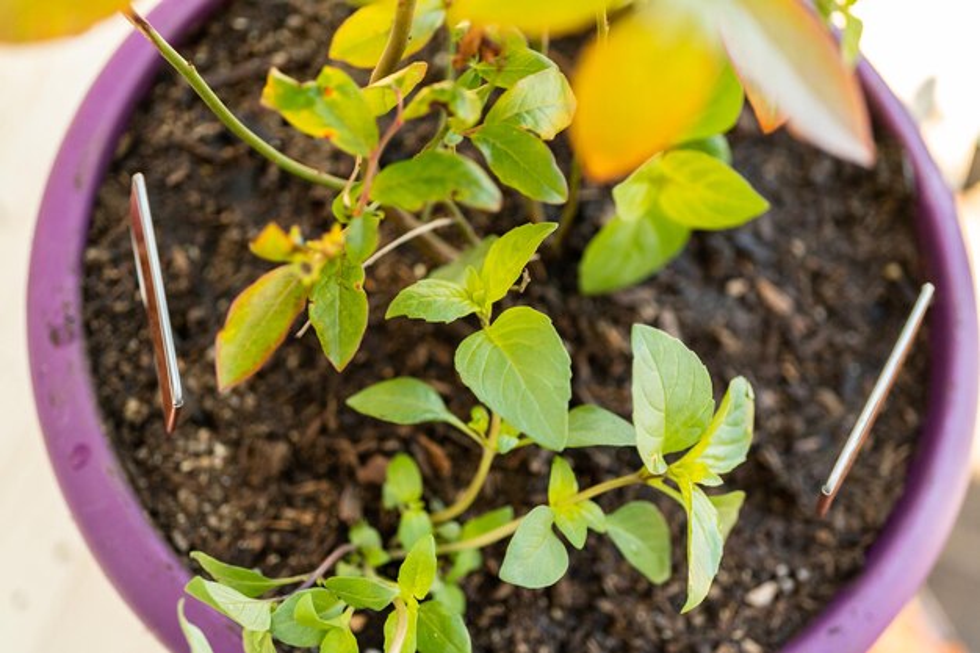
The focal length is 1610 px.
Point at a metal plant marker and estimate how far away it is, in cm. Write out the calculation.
Position in the image: (155, 298)
Edge pixels: (136, 173), (174, 426)
Size in pixels = sqrt((174 - 136)^2 + (426 - 173)^2) = 256 px
Actual size: about 8.3 cm
Distance = focal length * actual size / size in pixels = 1610 * 8.3 / 256 = 52.2 cm
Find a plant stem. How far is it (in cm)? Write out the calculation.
Position in the image: (226, 111)
Edge pixels: (124, 14), (338, 190)
Size in pixels = sqrt((338 - 124)^2 + (190 - 14)^2) = 277 px
Actual size: about 8.2 cm
Distance = focal length * actual size / size in pixels = 1610 * 8.2 / 277 = 47.7 cm
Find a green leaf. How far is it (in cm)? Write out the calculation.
Position in the image: (667, 395)
Edge pixels: (661, 331), (662, 472)
Size in pixels = sqrt((662 - 661)^2 + (472 - 331)^2) = 141 px
Actual size: about 4.2 cm
Distance = focal length * actual size / size in pixels = 1610 * 4.2 / 141 = 48.0 cm
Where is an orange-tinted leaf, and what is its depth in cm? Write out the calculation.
Position in the image: (642, 91)
Edge pixels: (583, 166), (695, 24)
Size in pixels = sqrt((695 - 583)^2 + (166 - 24)^2) = 181 px
Actual size: about 3.8 cm
Distance = focal length * actual size / size in pixels = 1610 * 3.8 / 181 = 33.8 cm
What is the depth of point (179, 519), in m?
0.595
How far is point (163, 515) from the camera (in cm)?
59.5
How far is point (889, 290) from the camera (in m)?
0.661
